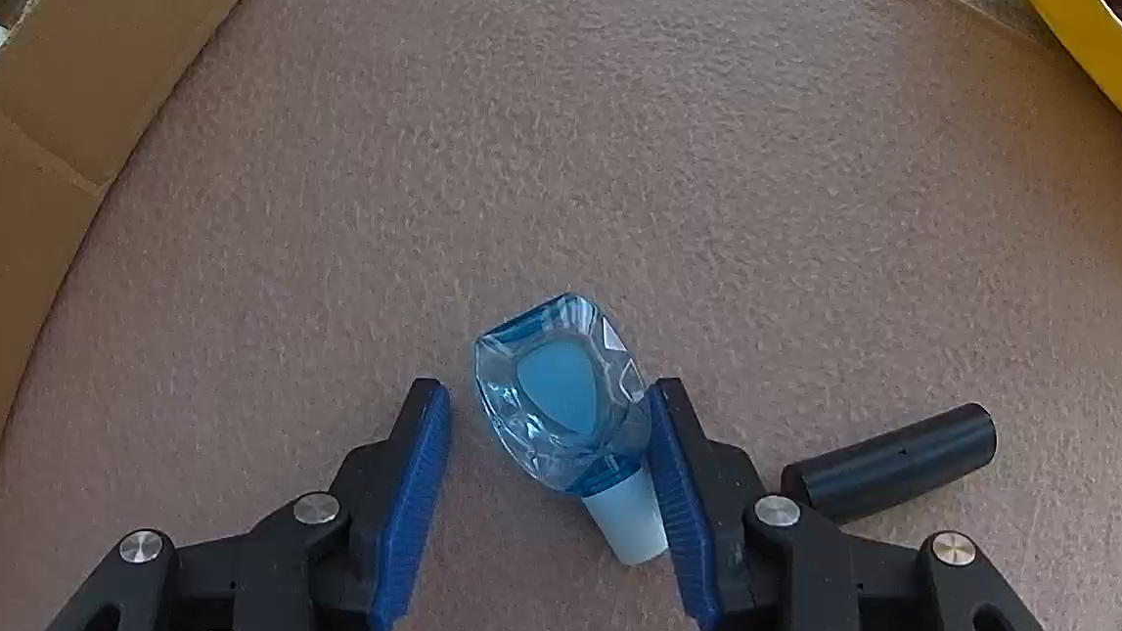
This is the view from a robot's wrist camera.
Could the gripper sweep through the whole right half of the photo and hit the black cylinder at (860, 480)?
yes
Suppose a calibration error shifted a marker from the black cylinder at (860, 480) to the blue bottle at (561, 387). In which direction is the shift, right or left?
left
